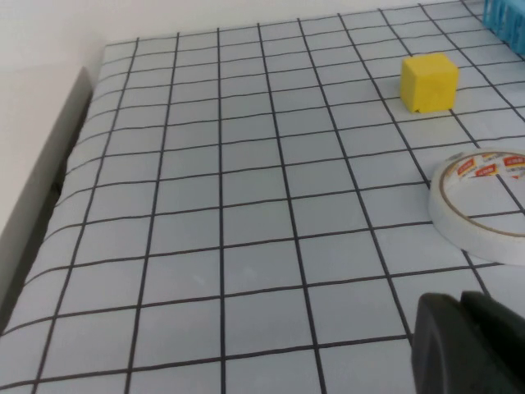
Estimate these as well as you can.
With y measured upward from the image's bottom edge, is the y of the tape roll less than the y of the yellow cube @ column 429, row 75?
yes
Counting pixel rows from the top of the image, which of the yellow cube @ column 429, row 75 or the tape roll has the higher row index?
the tape roll
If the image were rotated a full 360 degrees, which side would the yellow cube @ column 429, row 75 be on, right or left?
right
